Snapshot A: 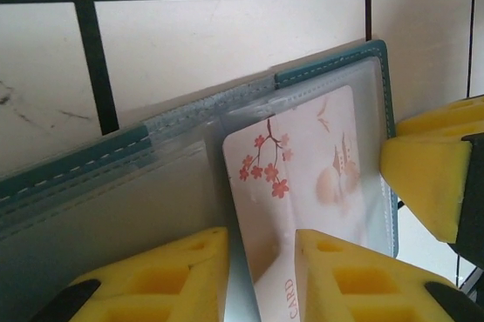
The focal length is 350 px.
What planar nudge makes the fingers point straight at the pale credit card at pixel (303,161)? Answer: Right 0.013 m, up 0.012 m.
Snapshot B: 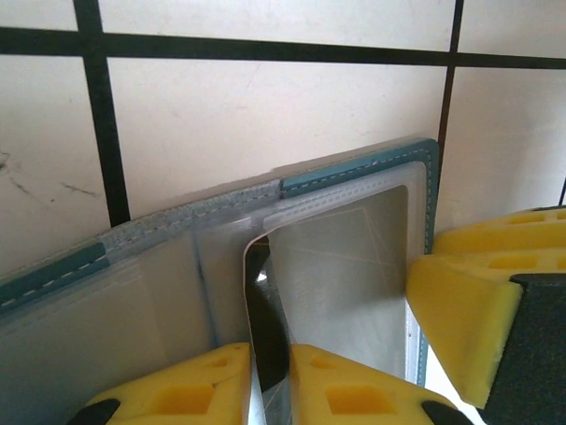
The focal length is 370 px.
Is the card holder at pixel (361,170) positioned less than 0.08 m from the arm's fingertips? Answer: Yes.
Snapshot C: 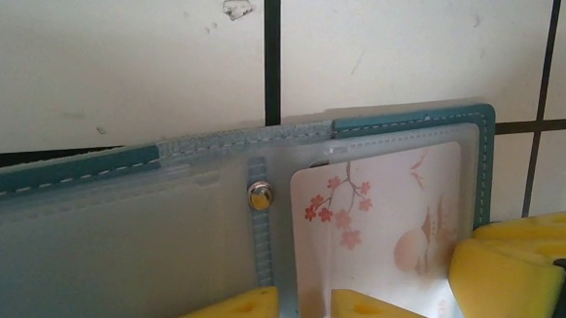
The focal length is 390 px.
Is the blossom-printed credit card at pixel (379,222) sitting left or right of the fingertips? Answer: Right.
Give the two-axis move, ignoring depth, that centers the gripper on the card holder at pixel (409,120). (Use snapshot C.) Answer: Right 0.029 m, up 0.036 m.
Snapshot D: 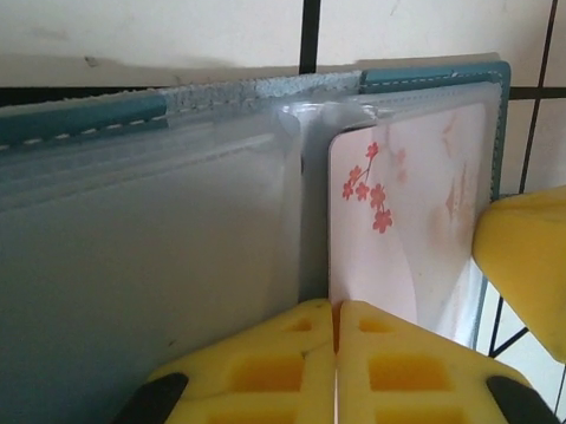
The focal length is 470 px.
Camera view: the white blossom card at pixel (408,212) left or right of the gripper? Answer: Right.
